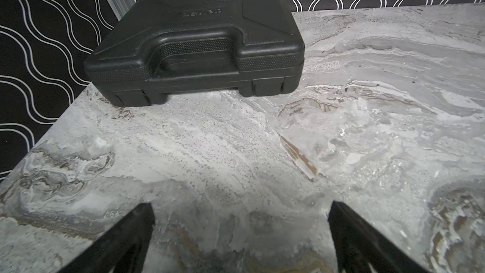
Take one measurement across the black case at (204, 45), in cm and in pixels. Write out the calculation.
Actual span ~ 23.3 cm
Opposite edges: (86, 58), (300, 35)
Apparent span = sqrt((300 - 86)**2 + (58 - 35)**2) = 215 px
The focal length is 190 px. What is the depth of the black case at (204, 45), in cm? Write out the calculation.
Distance from the camera = focal length * actual span / apparent span = 190 * 23.3 / 215 = 20.6 cm
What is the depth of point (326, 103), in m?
0.211
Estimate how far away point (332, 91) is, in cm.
22.1
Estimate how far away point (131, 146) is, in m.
0.197
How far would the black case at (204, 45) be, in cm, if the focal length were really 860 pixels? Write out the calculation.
Distance from the camera = focal length * actual span / apparent span = 860 * 23.3 / 215 = 93.2 cm
